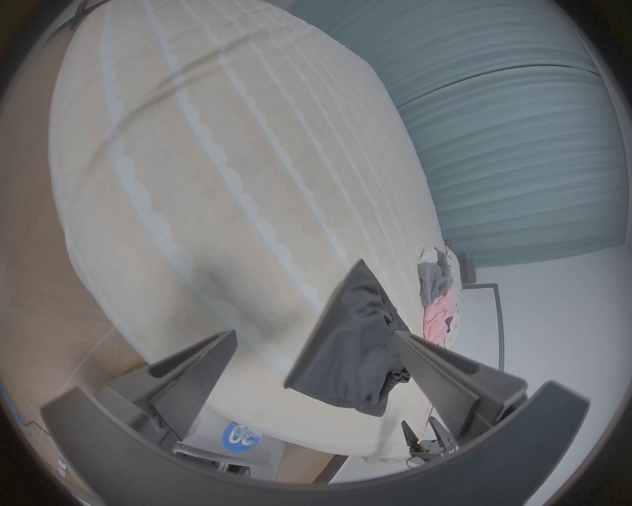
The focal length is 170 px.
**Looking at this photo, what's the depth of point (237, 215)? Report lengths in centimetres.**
14.3 cm

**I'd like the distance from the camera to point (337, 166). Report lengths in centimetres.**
25.6 cm

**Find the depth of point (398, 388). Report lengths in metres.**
0.357 m

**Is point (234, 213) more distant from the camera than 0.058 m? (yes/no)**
Yes

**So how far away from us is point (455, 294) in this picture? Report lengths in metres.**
0.592 m

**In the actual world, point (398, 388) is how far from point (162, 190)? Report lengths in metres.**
0.593 m

